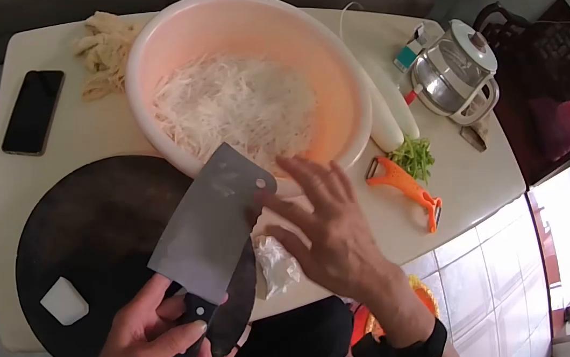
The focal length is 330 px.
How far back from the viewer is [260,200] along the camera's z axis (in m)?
0.365

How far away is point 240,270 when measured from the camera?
0.401m

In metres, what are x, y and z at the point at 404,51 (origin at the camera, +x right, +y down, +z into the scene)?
(0.299, -0.289, 0.720)

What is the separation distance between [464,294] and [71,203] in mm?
1358

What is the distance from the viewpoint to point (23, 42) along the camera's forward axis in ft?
1.436

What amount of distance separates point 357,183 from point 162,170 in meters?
0.327

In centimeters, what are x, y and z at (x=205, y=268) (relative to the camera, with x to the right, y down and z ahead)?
(-7.2, 8.7, 30.0)

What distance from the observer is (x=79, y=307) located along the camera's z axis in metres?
0.295

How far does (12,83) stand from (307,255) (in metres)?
0.549

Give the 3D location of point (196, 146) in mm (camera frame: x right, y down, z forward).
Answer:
(-126, -45, 463)

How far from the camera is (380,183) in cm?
57.2

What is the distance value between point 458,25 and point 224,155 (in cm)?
59.0

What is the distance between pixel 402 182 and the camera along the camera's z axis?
1.856 ft

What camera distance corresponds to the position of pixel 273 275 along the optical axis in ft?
1.467

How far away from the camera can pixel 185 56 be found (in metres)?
0.520

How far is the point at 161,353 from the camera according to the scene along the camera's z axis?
0.748 ft

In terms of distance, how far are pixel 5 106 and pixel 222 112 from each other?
0.375 m
